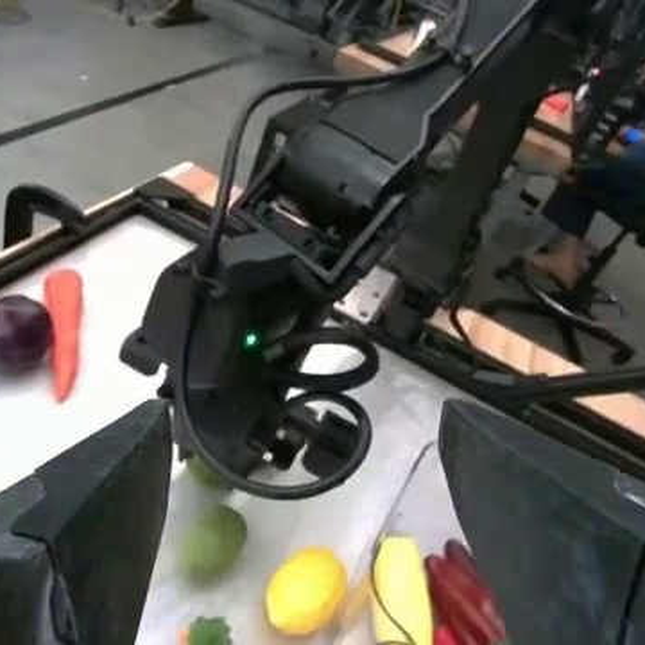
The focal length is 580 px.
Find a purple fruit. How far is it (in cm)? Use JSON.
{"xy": [9, 334], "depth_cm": 47.9}
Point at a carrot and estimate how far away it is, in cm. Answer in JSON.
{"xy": [61, 283], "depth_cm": 56.5}
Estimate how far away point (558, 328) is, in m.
2.614
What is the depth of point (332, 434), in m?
0.412
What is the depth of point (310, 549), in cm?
41.6
